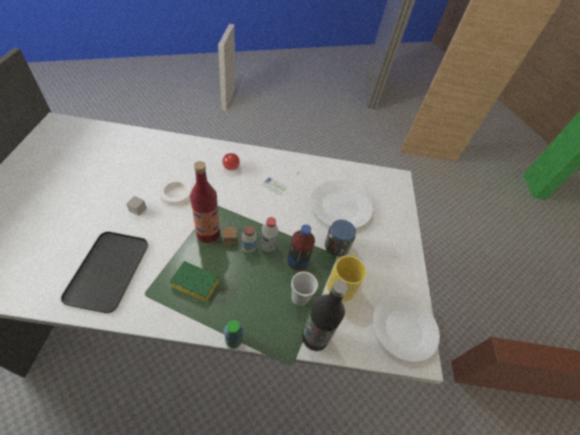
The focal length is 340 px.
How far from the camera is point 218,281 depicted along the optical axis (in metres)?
1.009

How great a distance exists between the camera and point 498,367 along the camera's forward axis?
145.5cm

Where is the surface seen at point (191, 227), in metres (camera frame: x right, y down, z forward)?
(-0.319, 0.034, 1.119)

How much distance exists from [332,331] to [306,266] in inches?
11.43

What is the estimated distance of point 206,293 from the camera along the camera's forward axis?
0.949 m

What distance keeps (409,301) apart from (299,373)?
2.744 ft

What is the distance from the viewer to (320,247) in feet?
3.699

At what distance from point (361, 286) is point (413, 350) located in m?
0.223

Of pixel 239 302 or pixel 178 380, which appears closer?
pixel 239 302

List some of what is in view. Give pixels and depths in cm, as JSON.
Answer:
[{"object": "cube", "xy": [229, 236], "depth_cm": 106.8}, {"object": "plate", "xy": [406, 328], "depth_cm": 98.4}, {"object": "mug", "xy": [348, 273], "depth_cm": 105.1}]

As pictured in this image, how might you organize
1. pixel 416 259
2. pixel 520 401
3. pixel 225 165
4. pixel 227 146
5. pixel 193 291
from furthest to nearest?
pixel 520 401 > pixel 227 146 > pixel 225 165 > pixel 416 259 > pixel 193 291

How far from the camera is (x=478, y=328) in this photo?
187.7 cm

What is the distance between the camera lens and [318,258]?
1101mm

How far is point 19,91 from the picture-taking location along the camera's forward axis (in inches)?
48.18

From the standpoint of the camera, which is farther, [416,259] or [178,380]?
[178,380]

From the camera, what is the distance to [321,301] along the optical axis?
30.48 inches

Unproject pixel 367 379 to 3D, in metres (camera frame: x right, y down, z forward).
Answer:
(0.370, 0.773, 1.649)

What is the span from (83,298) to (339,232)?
74.0 centimetres
